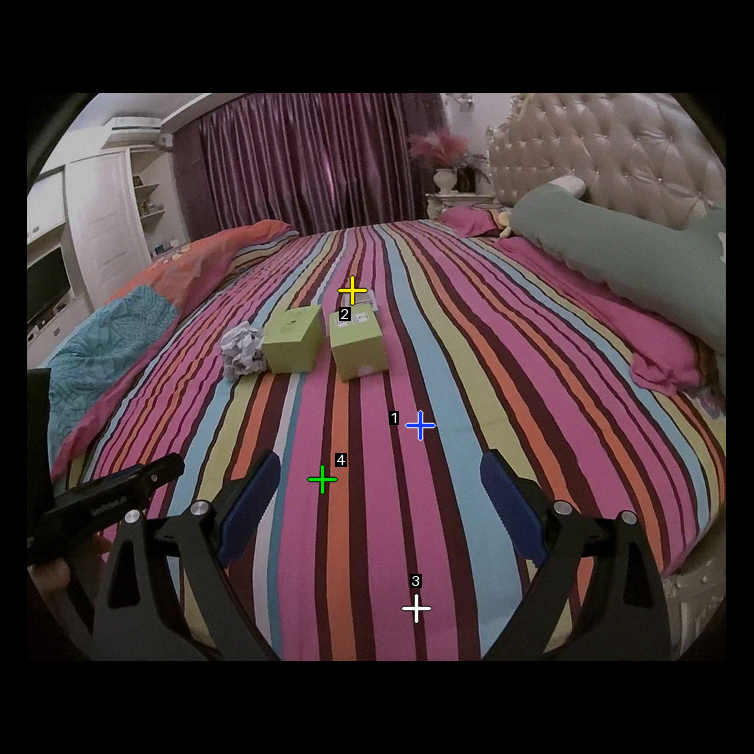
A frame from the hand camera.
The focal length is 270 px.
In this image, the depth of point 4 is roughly twenty-one centimetres.
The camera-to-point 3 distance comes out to twelve centimetres.
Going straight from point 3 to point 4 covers thirteen centimetres.
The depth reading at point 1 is twenty-four centimetres.
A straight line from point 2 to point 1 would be thirty-six centimetres long.
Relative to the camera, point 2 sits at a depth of fifty-one centimetres.
